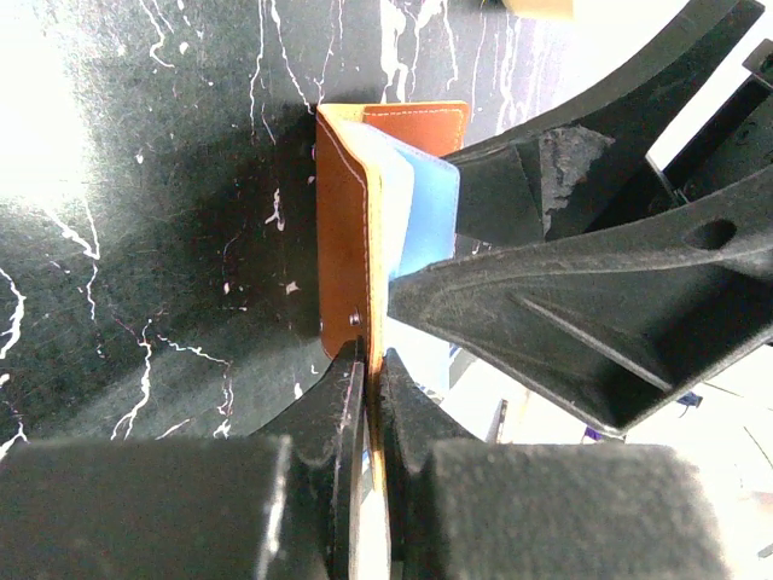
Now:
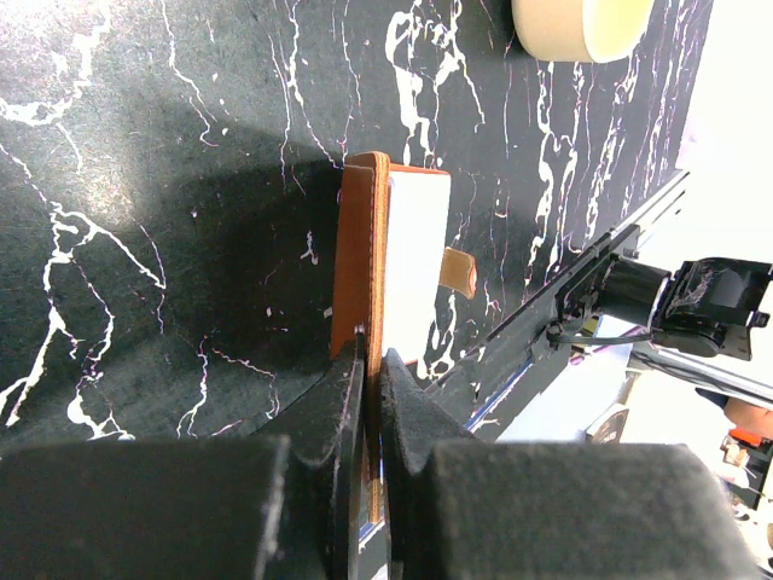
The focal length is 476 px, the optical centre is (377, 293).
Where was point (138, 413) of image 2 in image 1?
[59, 424]
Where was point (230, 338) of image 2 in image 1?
[179, 322]
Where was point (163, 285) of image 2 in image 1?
[96, 254]
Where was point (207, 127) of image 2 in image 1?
[159, 38]
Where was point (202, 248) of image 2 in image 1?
[148, 205]
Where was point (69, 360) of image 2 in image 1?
out of view
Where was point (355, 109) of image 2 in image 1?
[336, 42]
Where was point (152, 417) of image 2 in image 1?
[79, 427]
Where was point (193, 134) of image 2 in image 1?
[141, 46]
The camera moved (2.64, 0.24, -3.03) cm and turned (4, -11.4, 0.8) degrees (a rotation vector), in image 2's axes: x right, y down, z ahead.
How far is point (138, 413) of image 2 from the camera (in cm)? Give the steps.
Match in image 1: (59, 424)
Lens distortion: small
Without the rotation = (59, 424) rotated by (-4, 11.4, -0.8) degrees = (178, 449)
Parallax in x = 178 - 138 = 40 px
Pixels from centre = 178 - 377 = -199 px
Depth = (focal length * move right - pixels from centre * move ahead) / parallax = (476 * 2.64 - (-199) * (-3.03)) / 40 = (1256.64 - 602.97) / 40 = 653.67 / 40 = 16.3 cm
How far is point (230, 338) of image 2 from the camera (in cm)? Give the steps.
Match in image 1: (179, 322)
Lens distortion: small
Without the rotation = (179, 322) rotated by (-4, 11.4, -0.8) degrees = (283, 355)
Parallax in x = 283 - 230 = 53 px
Pixels from centre = 283 - 377 = -94 px
Depth = (focal length * move right - pixels from centre * move ahead) / parallax = (476 * 2.64 - (-94) * (-3.03)) / 53 = (1256.64 - 284.82) / 53 = 971.82 / 53 = 18.3 cm
